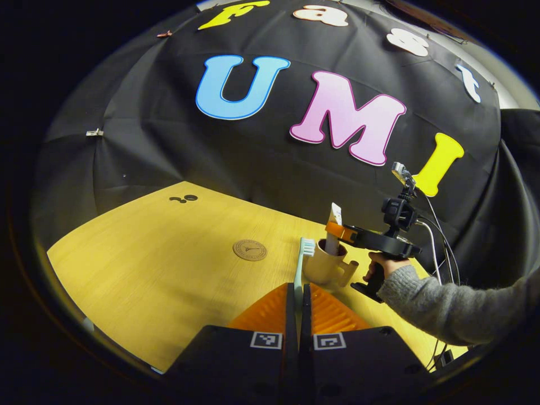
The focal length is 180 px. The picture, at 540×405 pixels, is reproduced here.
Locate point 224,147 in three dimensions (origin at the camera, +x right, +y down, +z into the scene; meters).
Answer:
(-0.178, -0.233, 0.634)

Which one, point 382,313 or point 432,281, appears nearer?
point 432,281

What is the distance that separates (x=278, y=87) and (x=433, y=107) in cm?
60.5

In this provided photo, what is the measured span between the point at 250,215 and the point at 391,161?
56.7cm

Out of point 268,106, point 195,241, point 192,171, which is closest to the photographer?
point 195,241

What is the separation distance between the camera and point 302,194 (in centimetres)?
67.4

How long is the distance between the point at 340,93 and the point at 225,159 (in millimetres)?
494

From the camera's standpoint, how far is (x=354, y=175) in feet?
1.950

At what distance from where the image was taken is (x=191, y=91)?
20.56 inches

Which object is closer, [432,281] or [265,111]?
[432,281]

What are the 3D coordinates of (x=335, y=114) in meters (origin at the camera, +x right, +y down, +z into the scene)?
(0.203, -0.337, 0.503)

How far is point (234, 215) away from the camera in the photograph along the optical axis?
0.616 metres

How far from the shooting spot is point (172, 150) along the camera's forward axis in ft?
2.160

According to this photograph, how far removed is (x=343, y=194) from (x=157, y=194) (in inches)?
28.55

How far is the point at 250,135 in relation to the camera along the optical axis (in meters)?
0.591

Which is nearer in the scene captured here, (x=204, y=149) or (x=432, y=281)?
(x=432, y=281)

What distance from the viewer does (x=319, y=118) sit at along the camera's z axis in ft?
1.708

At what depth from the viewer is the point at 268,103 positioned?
0.524 meters

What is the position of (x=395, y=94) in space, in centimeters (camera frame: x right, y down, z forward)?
(42.0, -45.3, 41.5)

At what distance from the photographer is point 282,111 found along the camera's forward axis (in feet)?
1.740

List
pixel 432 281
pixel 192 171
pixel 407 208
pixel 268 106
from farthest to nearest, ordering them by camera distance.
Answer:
pixel 192 171 → pixel 268 106 → pixel 407 208 → pixel 432 281

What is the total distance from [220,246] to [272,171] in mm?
356

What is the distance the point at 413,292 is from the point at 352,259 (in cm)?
33.1
